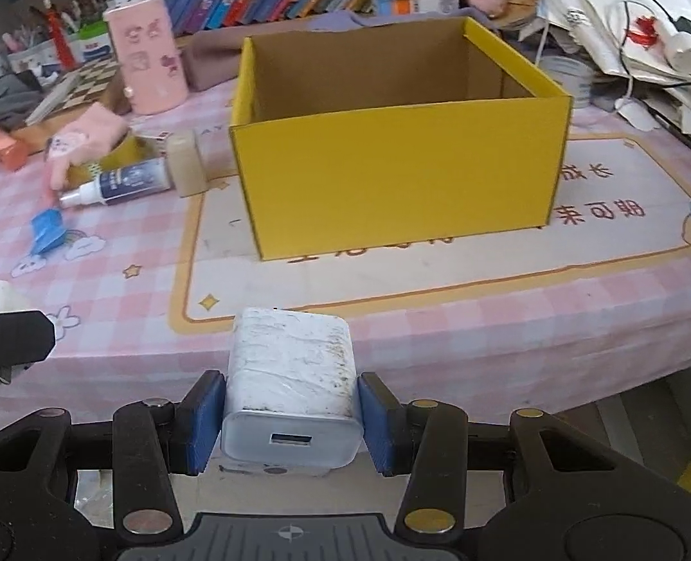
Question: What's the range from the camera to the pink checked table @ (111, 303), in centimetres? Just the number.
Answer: 34.0

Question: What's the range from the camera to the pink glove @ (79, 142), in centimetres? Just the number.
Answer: 45.0

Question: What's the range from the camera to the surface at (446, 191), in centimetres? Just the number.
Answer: 33.7

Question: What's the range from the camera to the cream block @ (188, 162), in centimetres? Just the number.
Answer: 41.2

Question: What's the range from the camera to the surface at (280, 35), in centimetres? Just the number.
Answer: 42.8

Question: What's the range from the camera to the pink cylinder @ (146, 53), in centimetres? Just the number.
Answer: 53.4

